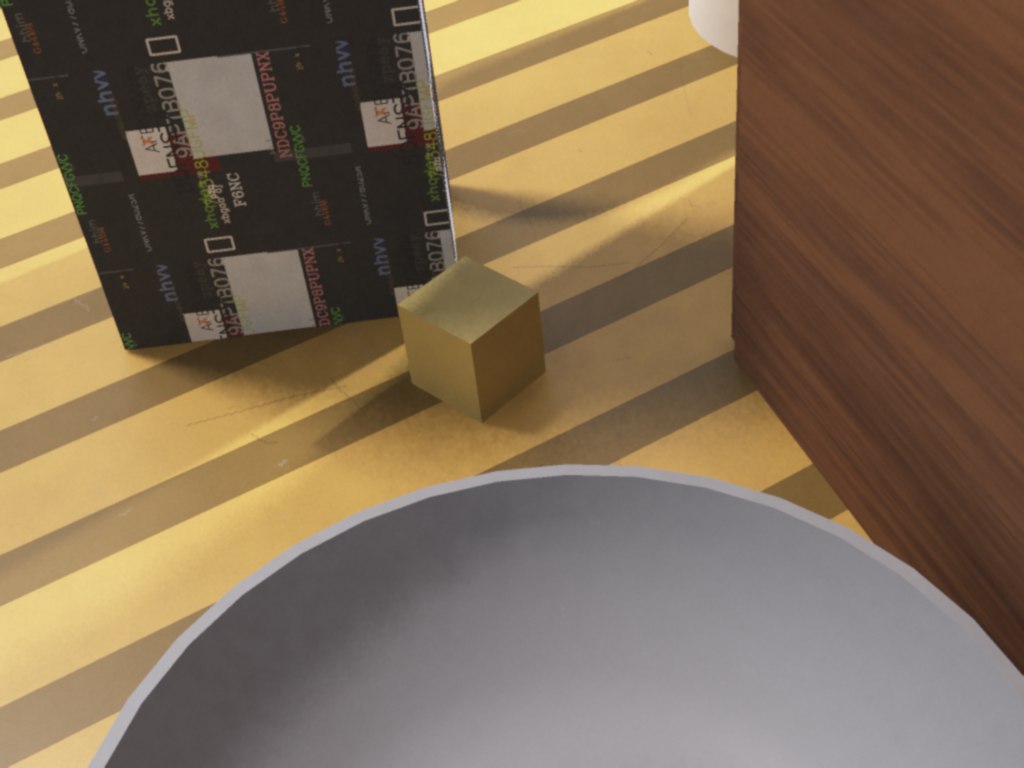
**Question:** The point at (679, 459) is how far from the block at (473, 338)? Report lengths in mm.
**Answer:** about 59 mm

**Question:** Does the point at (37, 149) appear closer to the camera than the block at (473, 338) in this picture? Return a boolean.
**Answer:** false

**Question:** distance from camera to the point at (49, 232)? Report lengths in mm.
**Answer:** about 440 mm

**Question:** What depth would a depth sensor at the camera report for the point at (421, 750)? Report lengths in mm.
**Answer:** about 280 mm

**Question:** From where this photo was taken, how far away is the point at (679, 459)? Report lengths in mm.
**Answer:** about 342 mm

